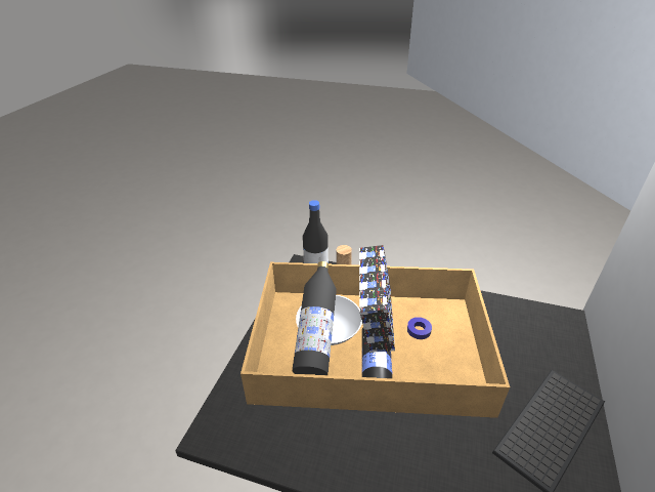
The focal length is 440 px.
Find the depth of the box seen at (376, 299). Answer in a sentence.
The depth is 101.7 cm.
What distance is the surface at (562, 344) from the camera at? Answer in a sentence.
It's roughly 120.9 cm from the lens.
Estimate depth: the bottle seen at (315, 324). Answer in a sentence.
The depth is 108.7 cm.
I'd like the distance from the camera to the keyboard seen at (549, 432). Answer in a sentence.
The camera is 99.1 cm from the keyboard seen at (549, 432).
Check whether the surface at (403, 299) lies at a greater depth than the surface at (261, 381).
yes
